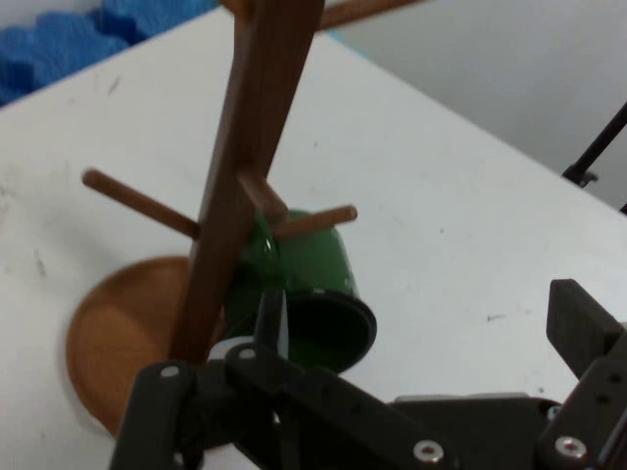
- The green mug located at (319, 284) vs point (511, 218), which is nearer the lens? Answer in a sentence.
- For the green mug located at (319, 284) versus point (511, 218), closer to the camera is the green mug located at (319, 284).
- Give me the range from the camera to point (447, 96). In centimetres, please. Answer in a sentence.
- Point (447, 96) sits 113.3 cm from the camera.
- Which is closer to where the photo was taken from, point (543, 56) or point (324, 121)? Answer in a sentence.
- Comparing how far point (543, 56) and point (324, 121) are from the camera, the nearer is point (324, 121).
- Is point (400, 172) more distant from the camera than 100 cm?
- no
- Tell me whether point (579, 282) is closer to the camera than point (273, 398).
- no
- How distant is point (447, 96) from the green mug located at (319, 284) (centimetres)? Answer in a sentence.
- From the green mug located at (319, 284) to point (447, 96) it is 91.4 cm.
